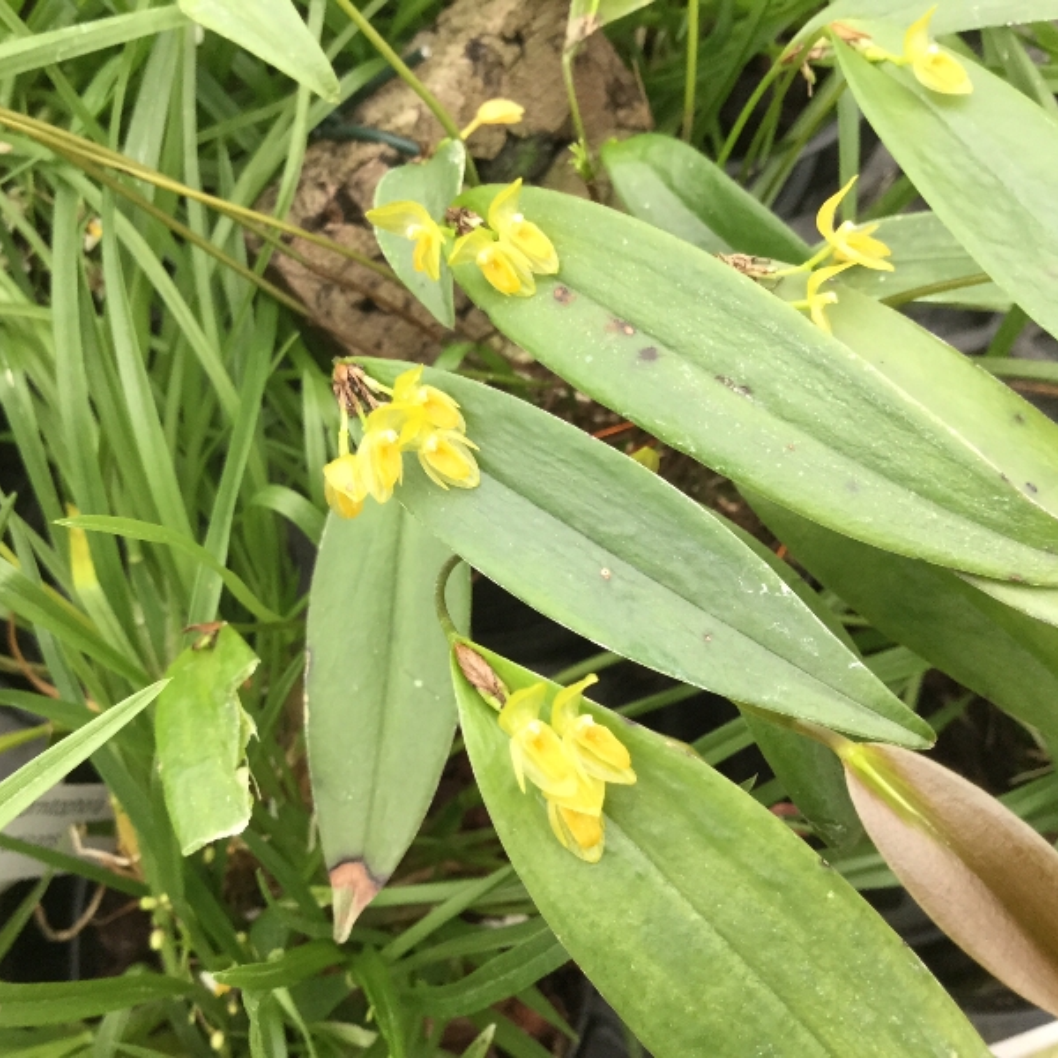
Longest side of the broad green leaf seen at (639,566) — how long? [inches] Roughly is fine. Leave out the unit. 4
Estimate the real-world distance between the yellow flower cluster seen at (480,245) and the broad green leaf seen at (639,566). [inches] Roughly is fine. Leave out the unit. 2
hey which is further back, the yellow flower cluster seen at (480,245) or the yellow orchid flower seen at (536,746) yellow flower cluster
